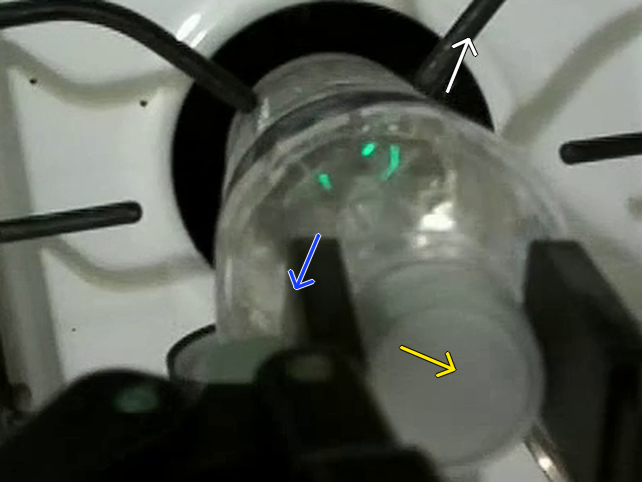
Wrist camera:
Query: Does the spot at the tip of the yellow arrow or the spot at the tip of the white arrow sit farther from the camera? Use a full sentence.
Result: Seen from the camera, of the spot at the tip of the yellow arrow and the spot at the tip of the white arrow the further one is the spot at the tip of the white arrow.
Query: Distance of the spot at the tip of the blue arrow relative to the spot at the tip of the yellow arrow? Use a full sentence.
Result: Going straight from the spot at the tip of the yellow arrow to the spot at the tip of the blue arrow covers 2.8 cm.
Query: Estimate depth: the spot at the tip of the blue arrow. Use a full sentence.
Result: The spot at the tip of the blue arrow is at a depth of 15.2 cm.
